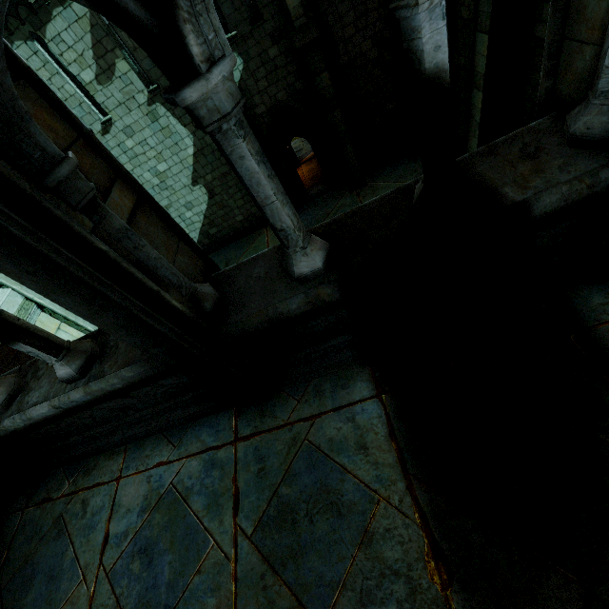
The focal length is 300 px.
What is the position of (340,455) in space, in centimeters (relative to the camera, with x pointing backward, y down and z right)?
(-231, 114, 27)

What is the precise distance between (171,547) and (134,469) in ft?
3.01

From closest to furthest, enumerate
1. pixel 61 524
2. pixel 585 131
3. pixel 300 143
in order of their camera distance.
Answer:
pixel 585 131 < pixel 61 524 < pixel 300 143

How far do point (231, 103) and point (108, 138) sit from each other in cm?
1308

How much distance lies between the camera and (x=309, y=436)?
2490 mm

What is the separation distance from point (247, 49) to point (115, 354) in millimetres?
11370

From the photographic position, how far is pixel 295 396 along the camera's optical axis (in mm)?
2754

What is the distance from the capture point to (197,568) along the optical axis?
2275mm

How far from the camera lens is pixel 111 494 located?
2980 millimetres

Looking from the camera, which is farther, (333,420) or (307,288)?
(333,420)

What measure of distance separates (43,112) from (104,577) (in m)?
3.43

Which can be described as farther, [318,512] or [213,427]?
[213,427]

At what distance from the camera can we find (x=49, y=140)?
57.1 inches

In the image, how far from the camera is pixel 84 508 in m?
3.02

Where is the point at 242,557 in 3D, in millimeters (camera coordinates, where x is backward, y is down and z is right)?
(-2195, 1821, -449)

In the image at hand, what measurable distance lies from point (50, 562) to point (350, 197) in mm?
12750

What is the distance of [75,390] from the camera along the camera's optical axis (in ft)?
8.34

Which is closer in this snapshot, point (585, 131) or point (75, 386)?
point (585, 131)

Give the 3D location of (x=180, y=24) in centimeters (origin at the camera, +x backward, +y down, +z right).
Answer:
(-109, -100, -44)

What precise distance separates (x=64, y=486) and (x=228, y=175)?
11.9 meters

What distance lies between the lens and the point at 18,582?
285 cm

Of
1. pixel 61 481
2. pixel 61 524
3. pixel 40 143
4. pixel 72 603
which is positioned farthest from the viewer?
pixel 61 481

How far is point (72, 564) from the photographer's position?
8.94 feet
